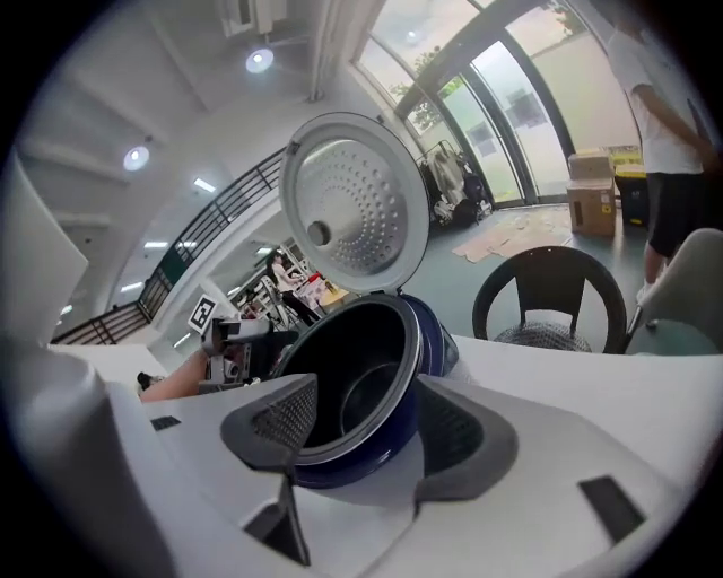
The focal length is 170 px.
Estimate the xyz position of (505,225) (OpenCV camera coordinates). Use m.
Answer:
(2.088, -1.012, 2.048)

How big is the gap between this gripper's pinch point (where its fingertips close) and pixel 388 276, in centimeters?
16.3

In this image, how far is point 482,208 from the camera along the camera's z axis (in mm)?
2590

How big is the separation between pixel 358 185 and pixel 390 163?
53 mm

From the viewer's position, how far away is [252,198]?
3.428 meters

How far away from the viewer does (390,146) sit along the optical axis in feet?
0.473

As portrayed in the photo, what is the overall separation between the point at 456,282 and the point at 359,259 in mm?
1857

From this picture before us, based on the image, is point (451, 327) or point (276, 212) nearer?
point (451, 327)

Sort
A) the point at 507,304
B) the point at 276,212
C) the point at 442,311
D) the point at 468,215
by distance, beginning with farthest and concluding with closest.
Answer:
the point at 276,212 > the point at 468,215 > the point at 442,311 > the point at 507,304

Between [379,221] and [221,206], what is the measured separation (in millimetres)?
5145

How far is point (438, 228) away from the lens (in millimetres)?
3701

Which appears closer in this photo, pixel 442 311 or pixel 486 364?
pixel 486 364

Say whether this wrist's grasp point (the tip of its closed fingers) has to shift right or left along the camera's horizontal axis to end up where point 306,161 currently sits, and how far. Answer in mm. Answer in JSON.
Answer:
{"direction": "left", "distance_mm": 81}

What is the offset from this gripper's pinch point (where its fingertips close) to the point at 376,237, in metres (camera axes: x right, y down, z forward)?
(0.022, -0.130, 0.125)

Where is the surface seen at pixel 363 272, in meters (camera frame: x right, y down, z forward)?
(-0.004, -0.034, 0.284)

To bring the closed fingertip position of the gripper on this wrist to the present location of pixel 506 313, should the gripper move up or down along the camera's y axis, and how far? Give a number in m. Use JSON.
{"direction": "down", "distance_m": 0.107}

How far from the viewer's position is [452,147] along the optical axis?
2.287m

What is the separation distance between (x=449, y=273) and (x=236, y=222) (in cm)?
442.1

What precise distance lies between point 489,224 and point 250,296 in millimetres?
5381

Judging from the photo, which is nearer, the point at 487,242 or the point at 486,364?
the point at 486,364

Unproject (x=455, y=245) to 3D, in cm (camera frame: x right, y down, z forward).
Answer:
(144.8, -76.1, 252.5)

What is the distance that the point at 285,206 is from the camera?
27.8 cm

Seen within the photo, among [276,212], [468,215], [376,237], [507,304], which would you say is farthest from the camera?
[276,212]

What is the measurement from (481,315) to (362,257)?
61.8 cm

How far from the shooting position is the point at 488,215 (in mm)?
2649

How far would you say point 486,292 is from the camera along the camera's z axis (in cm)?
62.7

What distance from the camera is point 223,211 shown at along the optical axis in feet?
10.799
